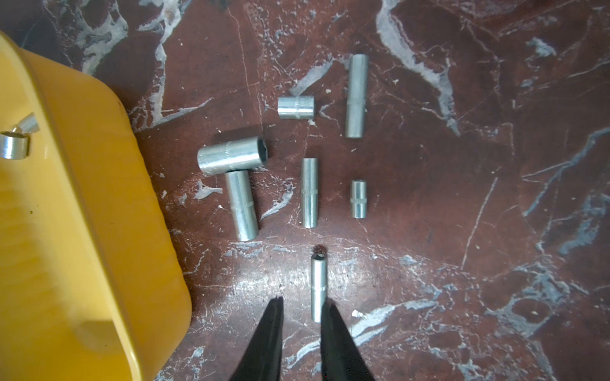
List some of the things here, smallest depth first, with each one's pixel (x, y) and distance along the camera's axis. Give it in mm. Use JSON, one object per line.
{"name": "silver metal socket", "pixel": [358, 64], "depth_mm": 133}
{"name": "silver metal socket", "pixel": [299, 107], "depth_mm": 140}
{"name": "silver metal socket", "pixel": [248, 153], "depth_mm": 145}
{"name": "silver metal socket", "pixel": [358, 198], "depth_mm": 145}
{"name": "silver metal socket", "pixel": [309, 174], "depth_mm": 148}
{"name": "silver metal socket", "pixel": [241, 202], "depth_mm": 156}
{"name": "silver metal socket", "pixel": [318, 272], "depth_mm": 156}
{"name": "yellow plastic bin", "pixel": [92, 286], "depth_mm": 207}

